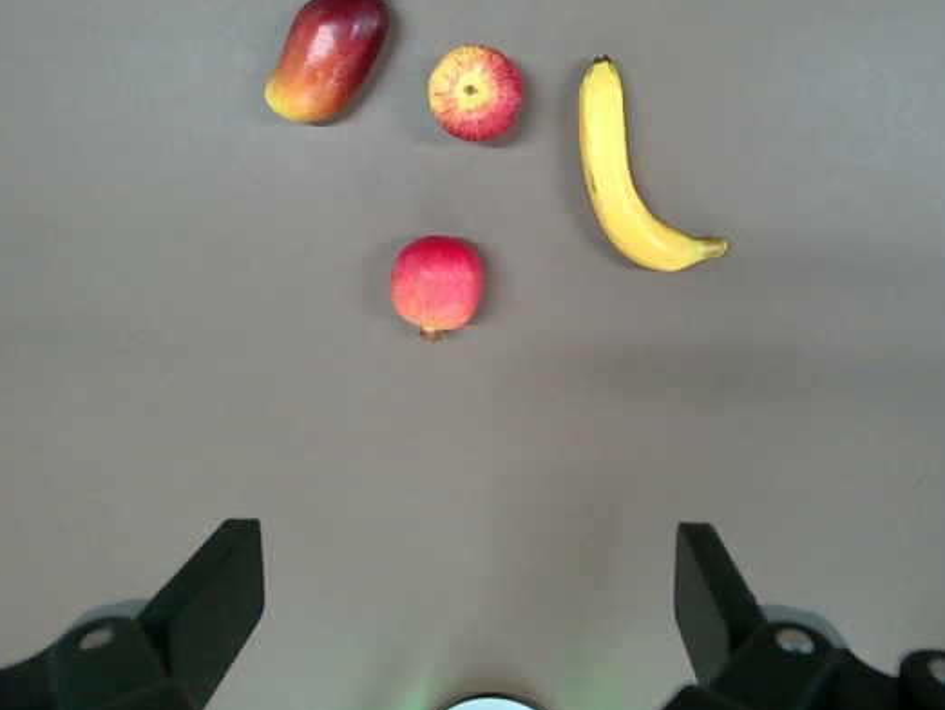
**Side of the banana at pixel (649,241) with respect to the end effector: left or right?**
Right, I think.

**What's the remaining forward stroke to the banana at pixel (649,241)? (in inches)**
The banana at pixel (649,241) is 16.4 in ahead.

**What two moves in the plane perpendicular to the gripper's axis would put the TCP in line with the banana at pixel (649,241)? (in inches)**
It's 4.8 in right and 2.7 in up in the gripper's frame.

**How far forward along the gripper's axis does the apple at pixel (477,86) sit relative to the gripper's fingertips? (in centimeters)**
38.2 cm more.

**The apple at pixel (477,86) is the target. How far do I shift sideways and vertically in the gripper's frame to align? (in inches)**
The sideways and vertical offset from the gripper's axis to the apple at pixel (477,86) is 0.7 in left and 7.3 in up.

